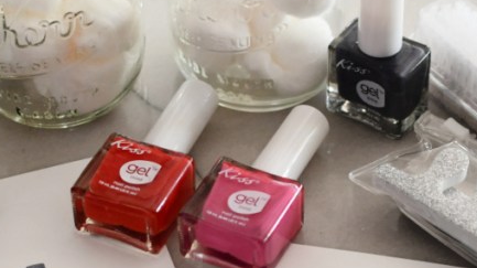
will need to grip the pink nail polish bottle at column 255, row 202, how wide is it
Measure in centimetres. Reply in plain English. The pink nail polish bottle at column 255, row 202: about 3.3 cm.
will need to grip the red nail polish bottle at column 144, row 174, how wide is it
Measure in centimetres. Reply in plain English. The red nail polish bottle at column 144, row 174: about 3.2 cm.
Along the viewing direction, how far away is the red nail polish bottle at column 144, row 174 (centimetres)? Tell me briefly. Estimated at 61.9 cm.
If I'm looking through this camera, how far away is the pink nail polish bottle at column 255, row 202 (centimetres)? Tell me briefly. Roughly 60.9 cm.
